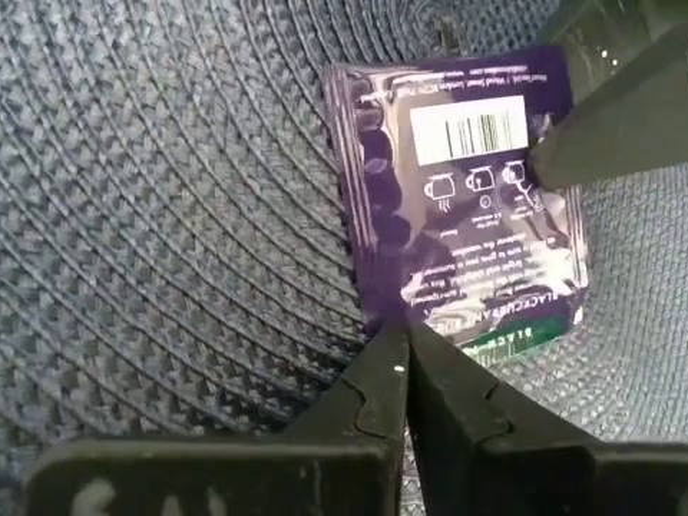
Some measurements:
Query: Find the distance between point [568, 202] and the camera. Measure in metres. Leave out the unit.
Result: 0.110
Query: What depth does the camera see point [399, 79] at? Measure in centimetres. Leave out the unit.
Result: 9.3
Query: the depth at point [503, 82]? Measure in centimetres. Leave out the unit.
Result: 10.3
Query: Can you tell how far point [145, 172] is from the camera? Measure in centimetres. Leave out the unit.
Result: 7.8
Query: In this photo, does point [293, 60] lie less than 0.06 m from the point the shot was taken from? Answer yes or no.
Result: no
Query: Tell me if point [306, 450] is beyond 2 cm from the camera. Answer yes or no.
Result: yes
